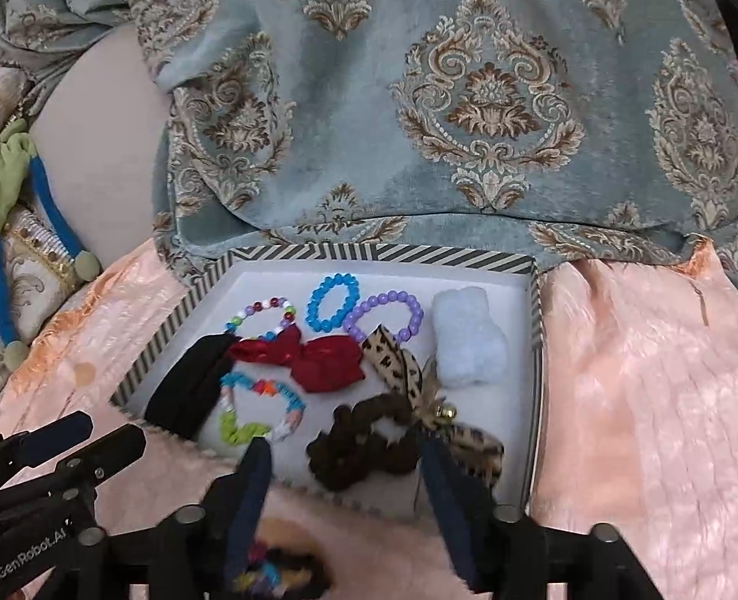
Estimate the camera's range to pixel (68, 381). I need it in centimeters. Answer in JSON. -> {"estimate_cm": 32.8}
Pixel (167, 536) — depth? I need it in centimeters. Answer in JSON. -> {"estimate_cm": 5.4}
depth from camera for pixel (488, 503)
I need it in centimeters. Answer in JSON. -> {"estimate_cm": 7.4}
Assess if pixel (459, 184) is at a larger distance from the camera than pixel (367, 321). Answer in JSON. -> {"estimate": true}
